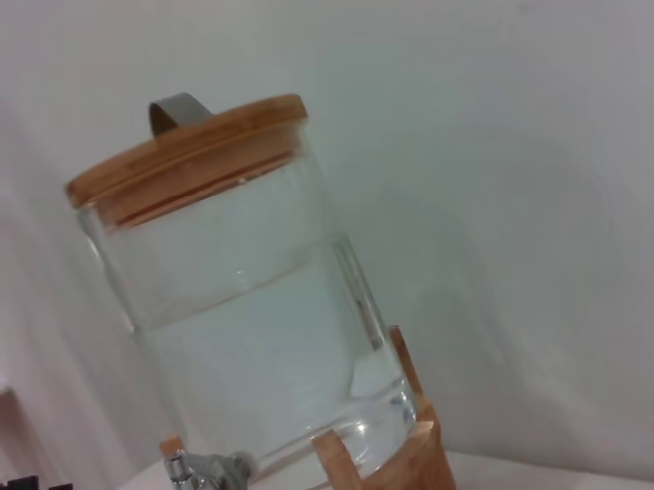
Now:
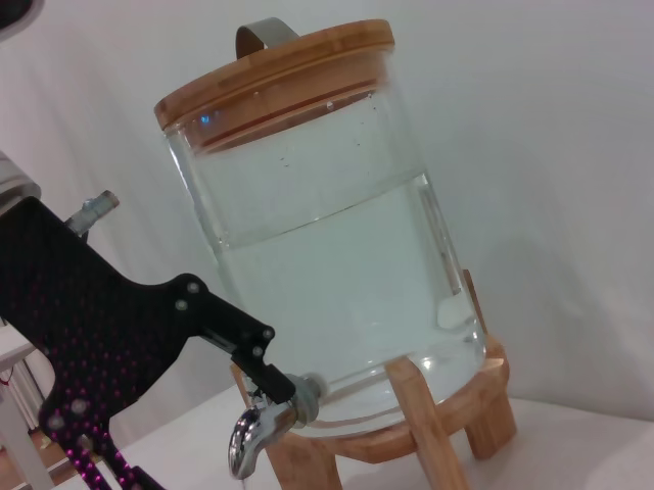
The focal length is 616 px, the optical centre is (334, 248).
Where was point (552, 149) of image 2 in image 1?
[470, 207]
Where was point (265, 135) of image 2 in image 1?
[179, 212]
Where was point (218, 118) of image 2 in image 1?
[131, 197]
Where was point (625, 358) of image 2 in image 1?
[556, 407]
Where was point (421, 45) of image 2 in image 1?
[341, 109]
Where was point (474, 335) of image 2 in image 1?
[403, 396]
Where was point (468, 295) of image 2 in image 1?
[394, 354]
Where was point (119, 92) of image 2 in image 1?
[49, 155]
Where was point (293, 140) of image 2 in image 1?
[208, 216]
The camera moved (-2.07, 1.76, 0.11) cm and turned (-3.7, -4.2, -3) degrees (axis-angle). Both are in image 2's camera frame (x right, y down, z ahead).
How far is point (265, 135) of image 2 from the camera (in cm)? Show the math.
Match in image 1: (179, 212)
Lens distortion: small
Corrected for the turn = (179, 212) rotated by (3.7, 4.2, 3) degrees = (229, 166)
Shift in x = 229 − 265 = -36 px
Pixels from centre = 229 − 334 = -105 px
Depth = (focal length × move right − pixels from centre × move ahead) ÷ shift = (616 × (-2.07) − (-105) × 0.11) ÷ (-36) = (-1275.12 − (-11.55)) ÷ (-36) = -1263.57 ÷ (-36) = 35.1 cm
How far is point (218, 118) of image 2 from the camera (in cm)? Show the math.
Match in image 1: (131, 197)
Lens distortion: small
Corrected for the turn = (131, 197) rotated by (3.7, 4.2, 3) degrees = (182, 149)
Shift in x = 182 − 218 = -36 px
Pixels from centre = 182 − 334 = -152 px
Depth = (focal length × move right − pixels from centre × move ahead) ÷ shift = (616 × (-2.07) − (-152) × 0.11) ÷ (-36) = (-1275.12 − (-16.72)) ÷ (-36) = -1258.4 ÷ (-36) = 35.0 cm
